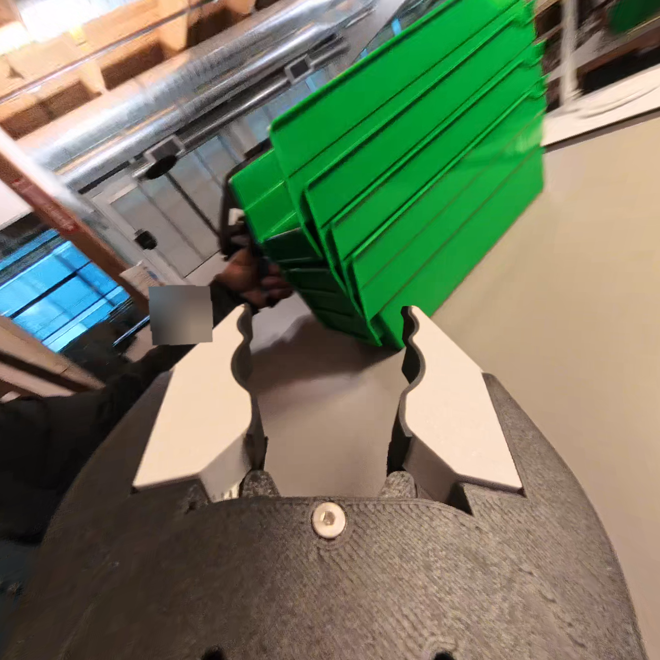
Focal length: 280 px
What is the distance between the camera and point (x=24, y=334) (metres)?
Around 3.116 metres.
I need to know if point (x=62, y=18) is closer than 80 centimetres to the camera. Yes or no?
no
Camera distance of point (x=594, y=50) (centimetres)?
It's about 120.5 centimetres away.
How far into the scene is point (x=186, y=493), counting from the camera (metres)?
Point (x=186, y=493) sits about 0.058 metres away.
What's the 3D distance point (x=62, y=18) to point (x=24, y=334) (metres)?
Looks like 2.991 metres.
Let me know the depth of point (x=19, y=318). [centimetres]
Around 437.3 centimetres.
